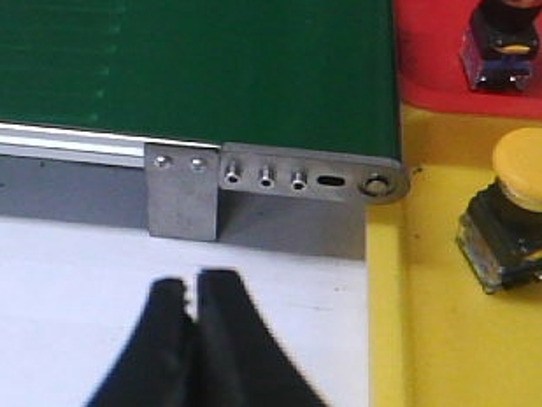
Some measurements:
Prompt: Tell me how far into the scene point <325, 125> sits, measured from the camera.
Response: I'd say 14.9 inches.

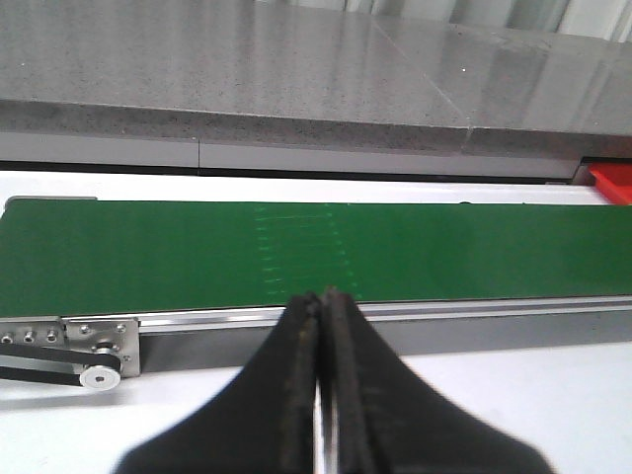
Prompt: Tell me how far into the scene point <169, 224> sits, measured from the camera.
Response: I'd say 18.1 inches.

